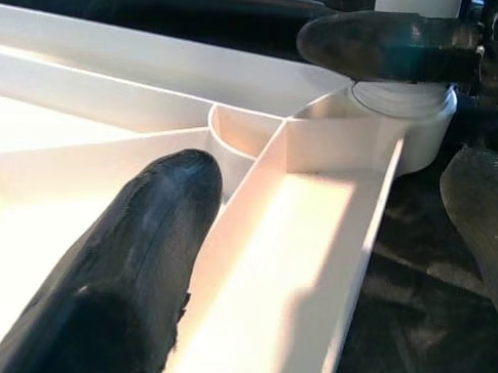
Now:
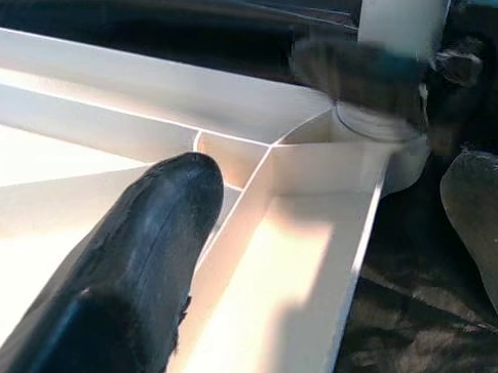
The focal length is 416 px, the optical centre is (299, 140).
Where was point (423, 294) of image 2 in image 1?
[438, 271]
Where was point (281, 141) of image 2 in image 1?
[296, 116]
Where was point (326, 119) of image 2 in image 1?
[341, 96]
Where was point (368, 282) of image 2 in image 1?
[381, 258]
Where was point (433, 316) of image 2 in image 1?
[449, 292]
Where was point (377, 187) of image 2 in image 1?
[391, 164]
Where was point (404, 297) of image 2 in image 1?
[418, 274]
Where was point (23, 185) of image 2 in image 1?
[40, 150]
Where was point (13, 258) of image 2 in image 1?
[28, 221]
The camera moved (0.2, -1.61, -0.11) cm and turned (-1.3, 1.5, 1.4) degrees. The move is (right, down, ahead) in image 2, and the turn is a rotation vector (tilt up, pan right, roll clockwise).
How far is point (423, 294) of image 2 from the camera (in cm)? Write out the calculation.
In image 1: (438, 271)
Lens distortion: small
Without the rotation = (438, 271) rotated by (1.3, -1.5, -1.4) degrees = (428, 256)
Disparity in y = 256 − 294 = -38 px
Pixels from centre = 256 − 140 = 116 px
Depth = (focal length × move down − pixels from centre × move ahead) ÷ disparity = (416 × (-1.61) − 116 × (-0.11)) ÷ (-38) = (-669.76 − (-12.76)) ÷ (-38) = -657 ÷ (-38) = 17.3 cm
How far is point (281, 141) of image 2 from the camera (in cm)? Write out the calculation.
In image 1: (296, 116)
Lens distortion: small
Without the rotation = (296, 116) rotated by (1.3, -1.5, -1.4) degrees = (284, 107)
Disparity in y = 107 − 141 = -34 px
Pixels from centre = 107 − 140 = -33 px
Depth = (focal length × move down − pixels from centre × move ahead) ÷ disparity = (416 × (-1.61) − (-33) × (-0.11)) ÷ (-34) = (-669.76 − 3.63) ÷ (-34) = -673.39 ÷ (-34) = 19.8 cm
